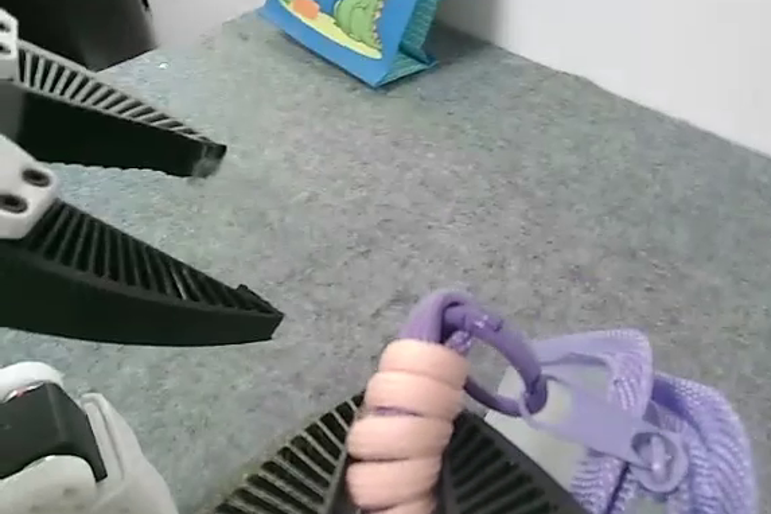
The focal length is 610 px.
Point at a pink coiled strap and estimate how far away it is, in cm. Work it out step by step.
Position in the image: (400, 437)
Endpoints: (349, 469), (438, 480)
Size in pixels = √((438 − 349)² + (480 − 469)²) = 90 px
True size ≈ 1.5 cm
Distance = focal length × true size ÷ size in pixels = 610 × 1.5 ÷ 90 = 10.2 cm
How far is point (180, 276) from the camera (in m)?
0.15
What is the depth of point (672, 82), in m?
0.56
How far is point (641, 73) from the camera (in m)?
0.58
